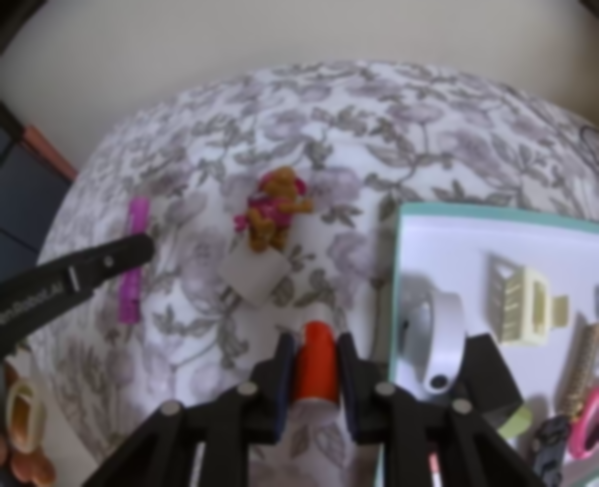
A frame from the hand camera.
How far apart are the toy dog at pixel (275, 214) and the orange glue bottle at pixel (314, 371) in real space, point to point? Around 11.9 centimetres
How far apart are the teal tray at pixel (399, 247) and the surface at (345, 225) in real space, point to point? Around 5.9 centimetres
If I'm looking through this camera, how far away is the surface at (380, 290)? Around 17.5 centimetres
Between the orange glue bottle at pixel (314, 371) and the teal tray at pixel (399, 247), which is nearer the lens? The orange glue bottle
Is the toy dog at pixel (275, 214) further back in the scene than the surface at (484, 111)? Nope
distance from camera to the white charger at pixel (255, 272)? Around 18.1 centimetres
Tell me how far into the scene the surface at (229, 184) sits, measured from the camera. Around 27.0 centimetres
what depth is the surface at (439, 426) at Around 5.4 centimetres
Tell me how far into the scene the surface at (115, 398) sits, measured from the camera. Around 19.0 centimetres
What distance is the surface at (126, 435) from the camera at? Around 16.5 centimetres
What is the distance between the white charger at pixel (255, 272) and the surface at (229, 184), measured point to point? Around 13.2 centimetres
